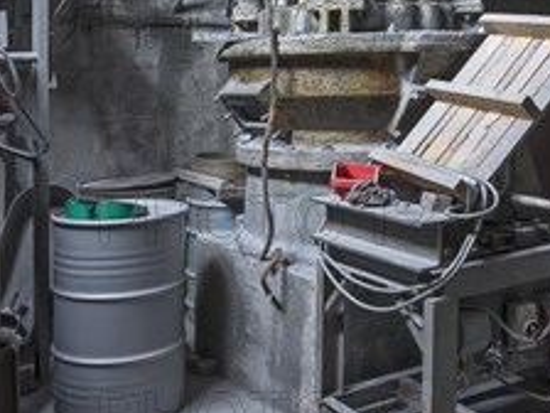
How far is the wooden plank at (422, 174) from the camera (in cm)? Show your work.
Edges: (370, 155), (459, 187)
Physical span ≈ 31.1 cm
Apparent span = √((459 - 370)² + (187 - 155)²) = 95 px
Focal length ≈ 810 px
Distance = focal length × physical span / apparent span = 810 × 31.1 / 95 = 265.2 cm
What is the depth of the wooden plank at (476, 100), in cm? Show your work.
Edges: (425, 87), (540, 111)
Physical span ≈ 40.5 cm
Apparent span = √((540 - 425)² + (111 - 87)²) = 117 px
Distance = focal length × physical span / apparent span = 810 × 40.5 / 117 = 280.4 cm
